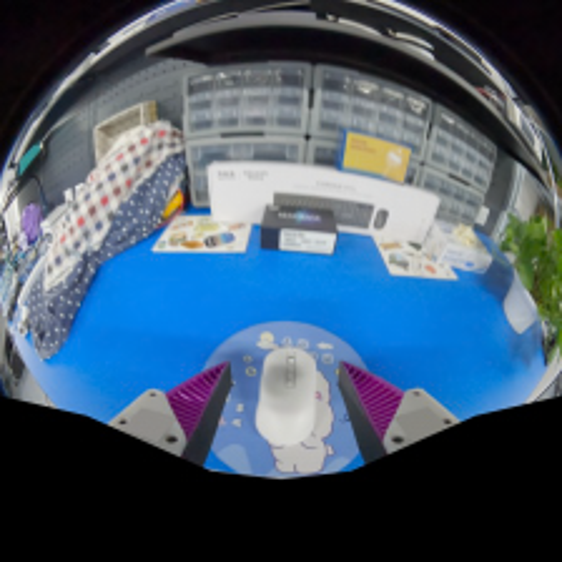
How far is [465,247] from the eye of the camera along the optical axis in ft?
1.256

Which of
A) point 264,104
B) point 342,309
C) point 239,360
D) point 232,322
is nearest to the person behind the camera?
point 239,360

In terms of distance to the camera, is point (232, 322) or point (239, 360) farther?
point (232, 322)

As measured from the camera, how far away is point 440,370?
0.246m

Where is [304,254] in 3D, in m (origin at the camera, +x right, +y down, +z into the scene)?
(0.045, -0.049, 0.419)

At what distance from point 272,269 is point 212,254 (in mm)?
123

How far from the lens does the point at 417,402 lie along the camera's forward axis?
7.9 cm

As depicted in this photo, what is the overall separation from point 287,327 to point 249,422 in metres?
0.139

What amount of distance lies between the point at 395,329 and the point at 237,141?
0.486 metres

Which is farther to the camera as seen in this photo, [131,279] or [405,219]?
[405,219]

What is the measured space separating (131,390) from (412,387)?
377 millimetres

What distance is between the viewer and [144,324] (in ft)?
0.930

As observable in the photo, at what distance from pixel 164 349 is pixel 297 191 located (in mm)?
378

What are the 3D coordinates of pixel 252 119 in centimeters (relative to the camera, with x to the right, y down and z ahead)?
(-6.3, -34.8, 37.6)

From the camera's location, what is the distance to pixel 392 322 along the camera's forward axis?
31.1 centimetres

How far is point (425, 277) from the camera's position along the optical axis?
39.3 cm

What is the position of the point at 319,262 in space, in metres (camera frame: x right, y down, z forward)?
(0.072, -0.034, 0.405)

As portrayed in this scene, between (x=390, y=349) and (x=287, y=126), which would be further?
(x=287, y=126)

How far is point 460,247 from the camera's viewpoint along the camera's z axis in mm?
385

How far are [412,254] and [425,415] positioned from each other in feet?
1.522

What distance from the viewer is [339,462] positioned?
16.6 cm

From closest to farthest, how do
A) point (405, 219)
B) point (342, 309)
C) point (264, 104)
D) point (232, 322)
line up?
point (232, 322)
point (342, 309)
point (264, 104)
point (405, 219)

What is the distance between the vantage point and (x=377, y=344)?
0.283 m
